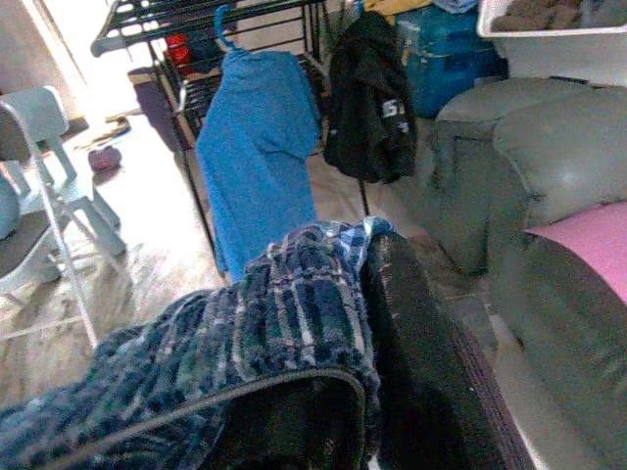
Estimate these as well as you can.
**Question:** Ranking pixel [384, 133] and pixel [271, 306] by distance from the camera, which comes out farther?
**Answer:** Pixel [384, 133].

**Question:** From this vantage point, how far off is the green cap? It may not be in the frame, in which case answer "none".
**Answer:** none

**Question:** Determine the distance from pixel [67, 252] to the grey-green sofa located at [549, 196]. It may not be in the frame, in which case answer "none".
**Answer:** 45.2 inches.

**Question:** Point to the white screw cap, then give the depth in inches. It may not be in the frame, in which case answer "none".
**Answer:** none

